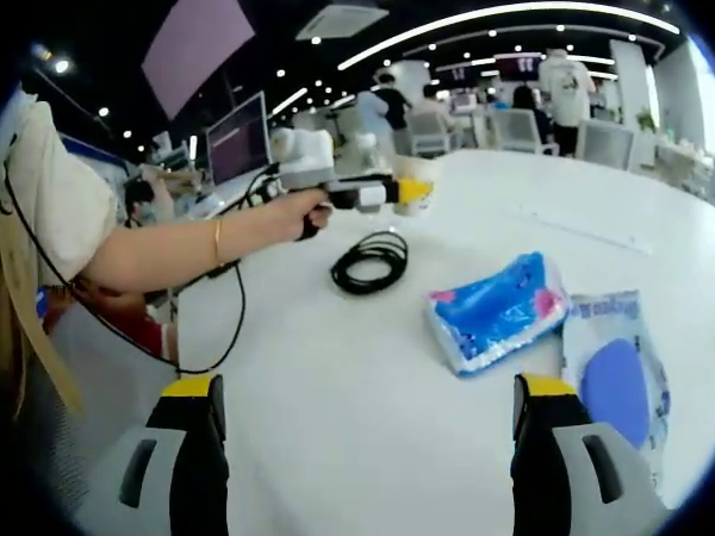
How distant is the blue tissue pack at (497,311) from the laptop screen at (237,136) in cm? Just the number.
77.8

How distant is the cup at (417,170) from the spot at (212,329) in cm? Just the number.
37.7

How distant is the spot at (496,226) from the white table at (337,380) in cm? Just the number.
33.1

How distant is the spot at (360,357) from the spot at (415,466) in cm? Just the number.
12.0

